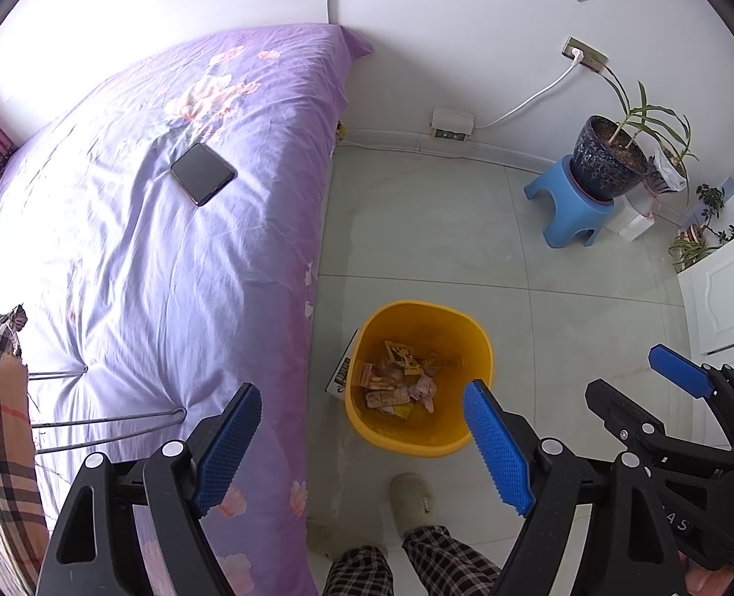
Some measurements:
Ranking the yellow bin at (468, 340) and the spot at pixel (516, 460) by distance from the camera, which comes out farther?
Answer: The yellow bin at (468, 340), by depth.
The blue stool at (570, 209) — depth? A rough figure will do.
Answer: 31 in, roughly.
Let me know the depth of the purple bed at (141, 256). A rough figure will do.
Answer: About 14 in from the camera.
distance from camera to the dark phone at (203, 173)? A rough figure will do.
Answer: Approximately 16 in.
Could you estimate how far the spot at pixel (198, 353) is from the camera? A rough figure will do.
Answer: It's 12 in away.
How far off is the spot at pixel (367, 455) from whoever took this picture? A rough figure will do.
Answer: 28 in, roughly.
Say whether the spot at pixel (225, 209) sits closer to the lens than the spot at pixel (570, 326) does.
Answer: Yes
